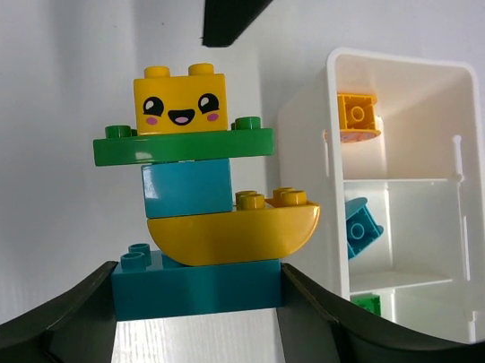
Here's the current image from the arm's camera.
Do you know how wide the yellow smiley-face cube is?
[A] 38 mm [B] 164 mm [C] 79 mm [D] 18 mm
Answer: [D] 18 mm
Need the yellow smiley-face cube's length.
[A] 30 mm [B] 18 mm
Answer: [A] 30 mm
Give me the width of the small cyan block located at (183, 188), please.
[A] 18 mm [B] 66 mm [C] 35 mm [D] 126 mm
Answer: [A] 18 mm
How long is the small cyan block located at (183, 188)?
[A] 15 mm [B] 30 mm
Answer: [B] 30 mm
